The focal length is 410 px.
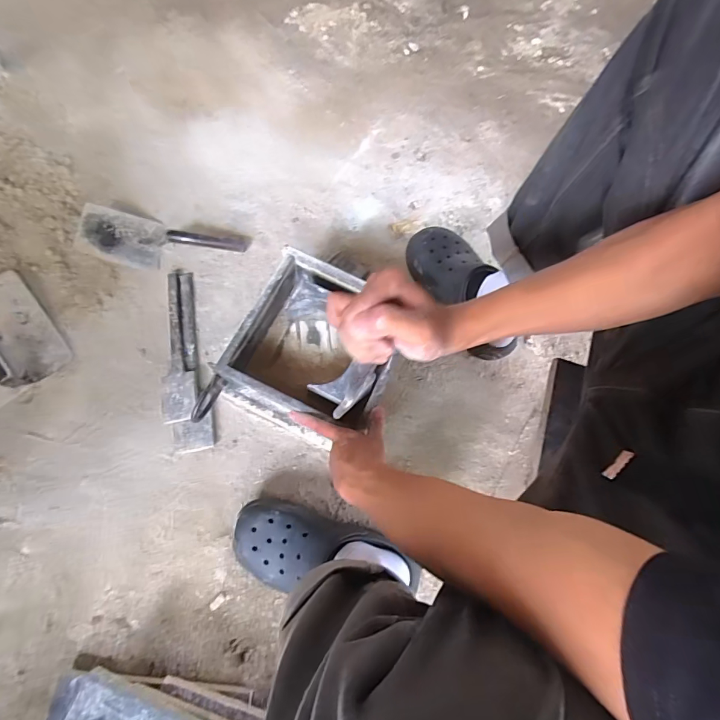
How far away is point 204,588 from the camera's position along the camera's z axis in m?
0.60

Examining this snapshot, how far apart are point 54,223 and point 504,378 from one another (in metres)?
0.88

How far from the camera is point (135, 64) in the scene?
35.41 inches

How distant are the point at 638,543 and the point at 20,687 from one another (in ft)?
2.57

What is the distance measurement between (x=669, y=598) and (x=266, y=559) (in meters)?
0.51

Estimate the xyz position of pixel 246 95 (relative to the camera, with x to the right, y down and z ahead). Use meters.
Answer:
(-0.249, -0.582, 0.891)

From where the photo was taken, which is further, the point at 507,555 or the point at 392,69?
the point at 392,69

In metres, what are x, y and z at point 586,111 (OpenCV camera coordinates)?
(0.273, -0.300, 0.488)

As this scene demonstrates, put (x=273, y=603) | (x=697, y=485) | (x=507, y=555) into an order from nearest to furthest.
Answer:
(x=507, y=555) → (x=697, y=485) → (x=273, y=603)

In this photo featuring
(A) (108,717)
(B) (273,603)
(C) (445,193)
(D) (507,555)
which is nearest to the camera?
(D) (507,555)

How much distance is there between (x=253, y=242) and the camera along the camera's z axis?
2.545 ft

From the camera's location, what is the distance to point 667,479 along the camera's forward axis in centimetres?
31.8

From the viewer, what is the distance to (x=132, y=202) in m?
0.81

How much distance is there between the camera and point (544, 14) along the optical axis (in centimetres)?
113.0

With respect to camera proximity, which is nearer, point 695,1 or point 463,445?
point 695,1

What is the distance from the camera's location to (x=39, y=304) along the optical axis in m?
0.72

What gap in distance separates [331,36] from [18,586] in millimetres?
1255

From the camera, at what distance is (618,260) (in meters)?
0.33

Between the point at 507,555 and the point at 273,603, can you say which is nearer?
the point at 507,555

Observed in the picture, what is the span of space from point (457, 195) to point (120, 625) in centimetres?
95.1

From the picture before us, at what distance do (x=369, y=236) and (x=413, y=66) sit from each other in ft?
1.78

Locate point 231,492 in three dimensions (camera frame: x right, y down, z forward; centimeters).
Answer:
(-20.3, 21.0, 64.2)

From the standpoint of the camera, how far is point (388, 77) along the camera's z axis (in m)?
0.98
